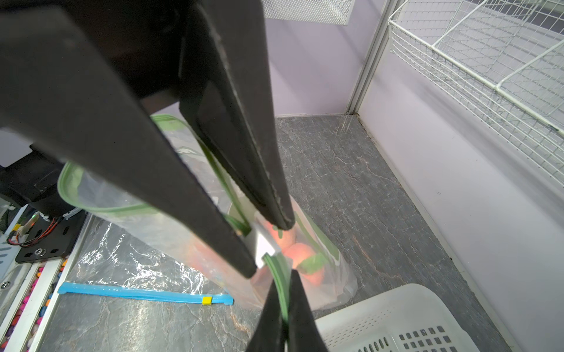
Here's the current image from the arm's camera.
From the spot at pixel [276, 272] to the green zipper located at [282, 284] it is 6 mm.
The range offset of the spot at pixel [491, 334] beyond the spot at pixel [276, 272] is 266 mm.
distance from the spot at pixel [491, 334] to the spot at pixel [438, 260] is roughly 120 mm
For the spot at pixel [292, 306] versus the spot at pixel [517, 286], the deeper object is the spot at pixel [517, 286].
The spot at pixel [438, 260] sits 413 mm from the camera.
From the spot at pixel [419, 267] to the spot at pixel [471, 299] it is 97 mm.
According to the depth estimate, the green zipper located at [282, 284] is 79 mm from the camera.
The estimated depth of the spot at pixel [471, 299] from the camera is 373 mm.
